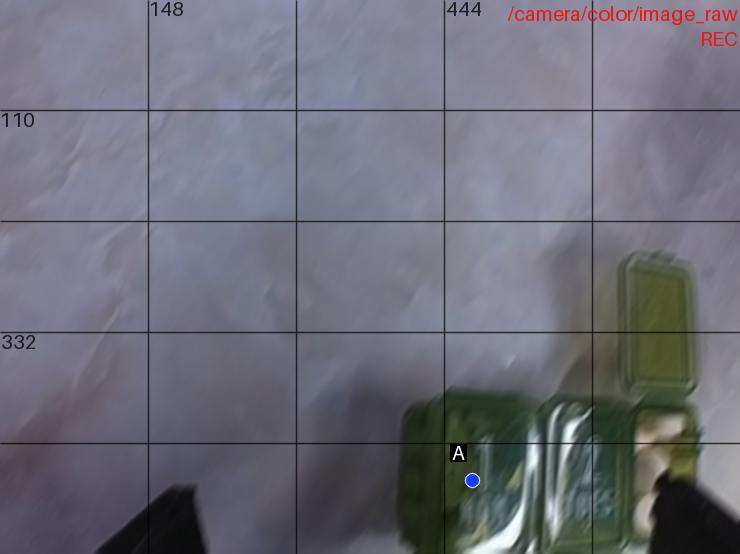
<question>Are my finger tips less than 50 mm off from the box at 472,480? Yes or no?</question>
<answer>yes</answer>
